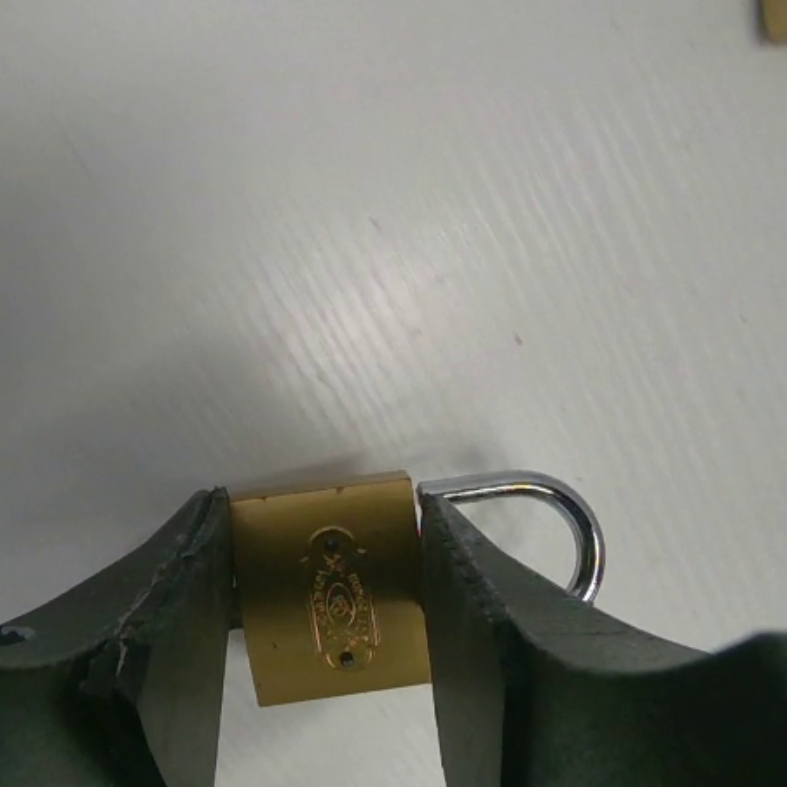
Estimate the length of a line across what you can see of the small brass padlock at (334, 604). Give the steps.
True span ≈ 4.7 cm
Edge pixels: (317, 487), (347, 694)
Apparent span = √((347 − 317)² + (694 − 487)²) = 209 px
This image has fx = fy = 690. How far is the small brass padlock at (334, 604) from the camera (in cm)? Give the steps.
Depth = focal length × true span ÷ apparent span = 690 × 4.7 ÷ 209 = 15.5 cm
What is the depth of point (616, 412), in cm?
18.2
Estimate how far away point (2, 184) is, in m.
0.137
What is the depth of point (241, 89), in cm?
14.6
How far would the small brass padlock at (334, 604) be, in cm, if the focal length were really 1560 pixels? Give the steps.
Depth = focal length × true span ÷ apparent span = 1560 × 4.7 ÷ 209 = 35.1 cm
